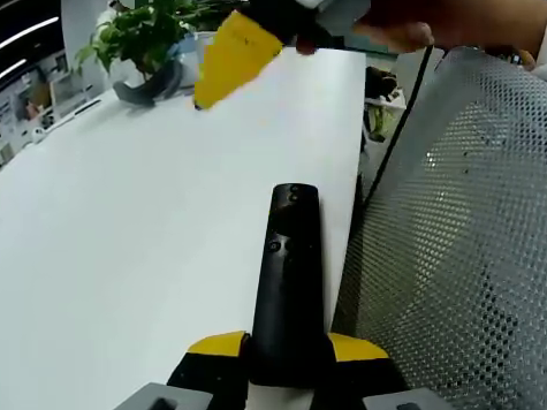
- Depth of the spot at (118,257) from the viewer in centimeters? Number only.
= 17.0
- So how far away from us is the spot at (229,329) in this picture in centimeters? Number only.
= 12.7
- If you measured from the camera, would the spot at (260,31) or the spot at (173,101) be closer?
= spot at (260,31)
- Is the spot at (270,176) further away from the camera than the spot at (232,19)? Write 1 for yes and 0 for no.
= 1
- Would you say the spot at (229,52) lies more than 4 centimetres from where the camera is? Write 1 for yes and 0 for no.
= 1
